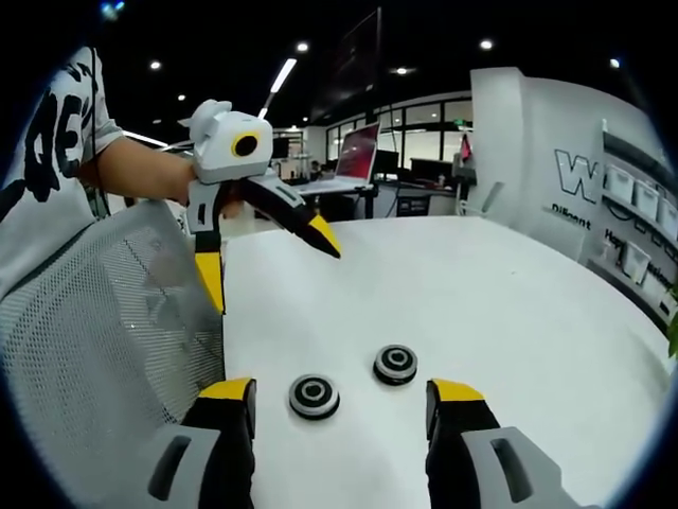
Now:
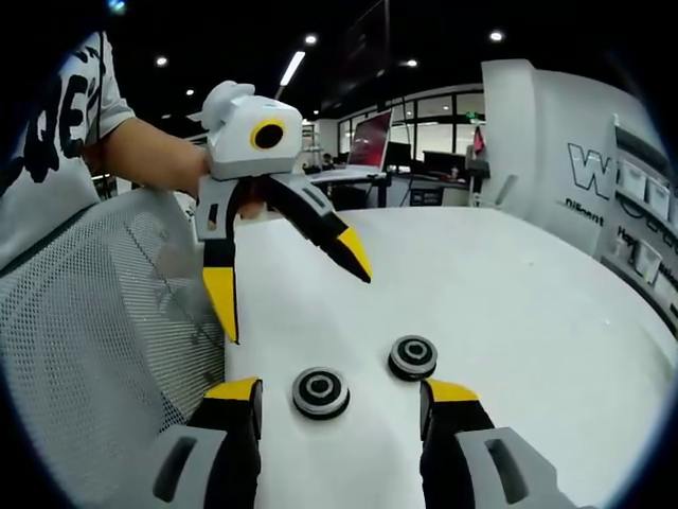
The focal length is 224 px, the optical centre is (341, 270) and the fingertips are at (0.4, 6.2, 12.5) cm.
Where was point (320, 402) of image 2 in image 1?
[314, 404]
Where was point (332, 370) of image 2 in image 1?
[323, 376]
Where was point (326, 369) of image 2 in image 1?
[319, 376]
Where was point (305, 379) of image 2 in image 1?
[300, 384]
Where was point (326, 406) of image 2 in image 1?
[319, 408]
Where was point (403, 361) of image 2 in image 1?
[386, 367]
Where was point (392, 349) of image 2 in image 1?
[377, 357]
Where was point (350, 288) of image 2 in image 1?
[337, 295]
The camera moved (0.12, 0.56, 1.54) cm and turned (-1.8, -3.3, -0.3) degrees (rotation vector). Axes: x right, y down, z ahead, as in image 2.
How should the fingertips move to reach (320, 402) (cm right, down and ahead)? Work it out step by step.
In image 1: (314, 404)
Lens distortion: too large to triangulate
Depth ≈ 13.8 cm
Right of the camera ≈ -1.5 cm
Down from the camera ≈ 9.3 cm
Offset = (right, down, depth) - fingertips = (-1.5, 9.3, 13.8) - (0.4, 6.2, 12.5) = (-1.9, 3.1, 1.3) cm
Between the fingers? no
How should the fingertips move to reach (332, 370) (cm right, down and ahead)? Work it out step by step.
In image 1: (323, 376)
Lens distortion: small
With the camera's turn undone = (323, 376) rotated by (1.8, 3.3, 0.3) degrees = (336, 367)
Shift in x = 336 - 332 = 4 px, too small to triangulate
Depth ≈ 16.4 cm
Right of the camera ≈ -0.7 cm
Down from the camera ≈ 7.9 cm
Offset = (right, down, depth) - fingertips = (-0.7, 7.9, 16.4) - (0.4, 6.2, 12.5) = (-1.1, 1.7, 3.9) cm
Between the fingers? no
